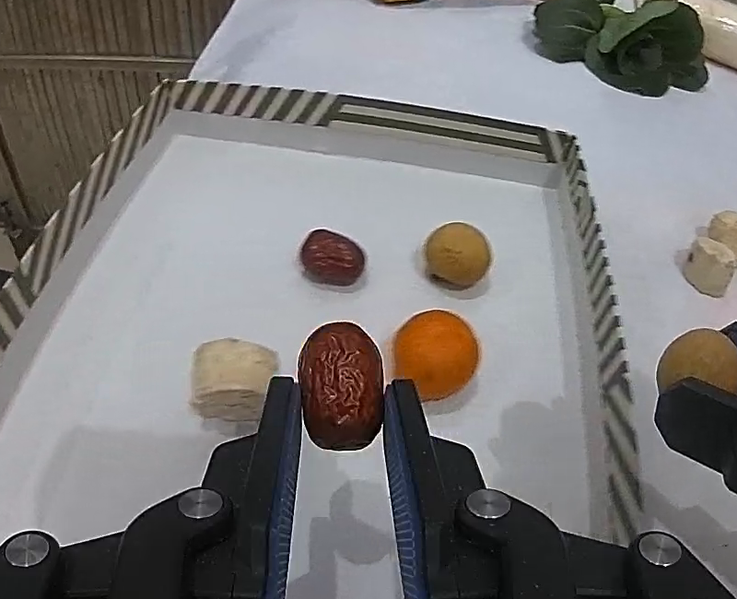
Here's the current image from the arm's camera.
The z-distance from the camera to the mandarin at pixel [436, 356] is 0.192 m.
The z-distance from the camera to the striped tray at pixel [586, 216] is 0.240 m.
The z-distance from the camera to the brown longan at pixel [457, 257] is 0.228 m.
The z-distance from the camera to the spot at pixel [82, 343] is 0.207 m.
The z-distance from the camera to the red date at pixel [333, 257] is 0.228 m.
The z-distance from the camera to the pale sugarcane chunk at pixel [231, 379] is 0.175 m.
